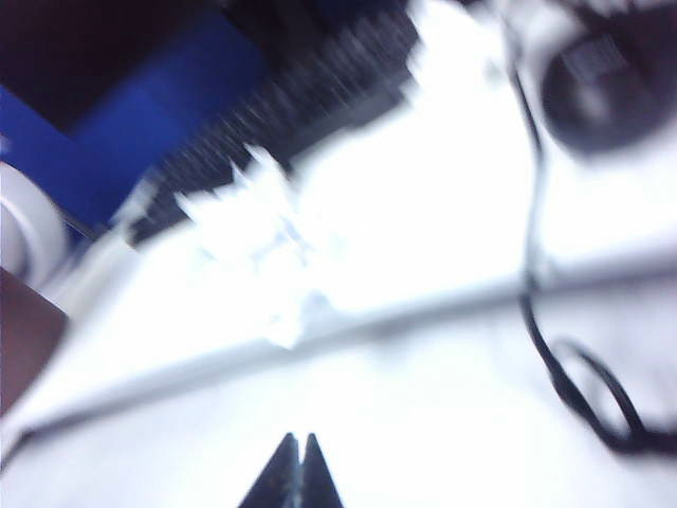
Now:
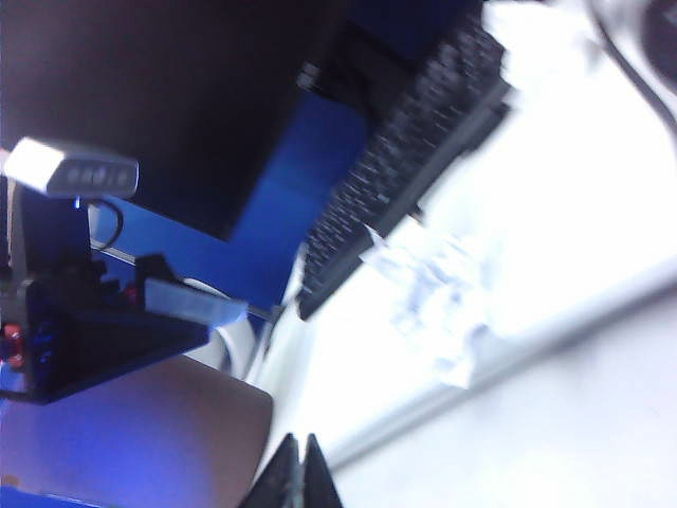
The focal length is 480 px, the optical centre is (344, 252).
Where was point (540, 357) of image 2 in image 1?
[360, 336]
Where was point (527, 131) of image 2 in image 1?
[413, 126]
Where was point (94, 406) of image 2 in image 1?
out of view
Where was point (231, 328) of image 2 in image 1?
[38, 233]
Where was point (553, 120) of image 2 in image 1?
[439, 123]
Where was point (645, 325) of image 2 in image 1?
[457, 328]
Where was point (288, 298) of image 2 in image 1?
[117, 219]
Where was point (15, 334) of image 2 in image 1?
out of view
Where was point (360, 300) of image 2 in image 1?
[201, 240]
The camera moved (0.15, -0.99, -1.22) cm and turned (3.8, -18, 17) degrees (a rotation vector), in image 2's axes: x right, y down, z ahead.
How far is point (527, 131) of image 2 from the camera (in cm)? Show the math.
Match in image 1: (413, 126)
Lens distortion: small
With the camera's turn undone = (413, 126) rotated by (-3.8, 18, -17) degrees = (535, 111)
Parallax in y = 111 − 131 = -20 px
Pixels from centre = 111 − 252 = -141 px
Depth = (focal length × move down − pixels from centre × move ahead) / parallax = (480 × (-0.99) − (-141) × (-1.22)) / (-20) = (-475.2 − 172.02) / (-20) = -647.22 / (-20) = 32.4 cm
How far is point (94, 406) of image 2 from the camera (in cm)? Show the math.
Match in image 1: out of view, so can't triangulate
Estimated depth ≈ 47.7 cm
